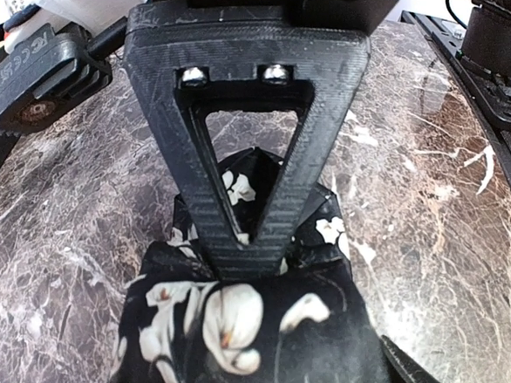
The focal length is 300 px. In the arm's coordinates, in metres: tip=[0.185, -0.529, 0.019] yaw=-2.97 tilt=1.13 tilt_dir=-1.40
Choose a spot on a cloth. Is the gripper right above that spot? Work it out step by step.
Cloth: pixel (289, 338)
Spot straight below the gripper: (272, 356)
Error right in the picture ~ 0.004 m
Error up in the picture ~ -0.002 m
Picture right, in the arm's axes = (cos(yaw), sin(yaw)) = (cos(-2.97), sin(-2.97)) = (-0.985, -0.171)
Picture up, in the arm's axes = (-sin(yaw), cos(yaw)) = (0.171, -0.985)
Move = error right * picture right + error up * picture up = 0.004 * (-0.985, -0.171) + (-0.002) * (0.171, -0.985) = (-0.004, 0.001) m
Goal = tip + move = (0.185, -0.529) + (-0.004, 0.001) = (0.181, -0.528) m
Length of the move = sqrt((-0.004)**2 + 0.001**2) = 0.004 m
Lined up (within 0.02 m)? 0.004 < 0.02, so yes
